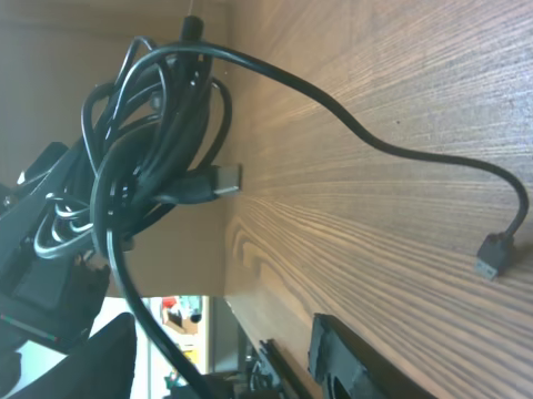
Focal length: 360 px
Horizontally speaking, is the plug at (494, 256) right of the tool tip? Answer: yes
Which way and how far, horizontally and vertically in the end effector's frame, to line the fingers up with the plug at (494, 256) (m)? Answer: right 0.153 metres, down 0.044 metres
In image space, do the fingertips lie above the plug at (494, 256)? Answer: no
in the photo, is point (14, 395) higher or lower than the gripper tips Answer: lower
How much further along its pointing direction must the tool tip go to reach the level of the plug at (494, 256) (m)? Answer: 0.102 metres
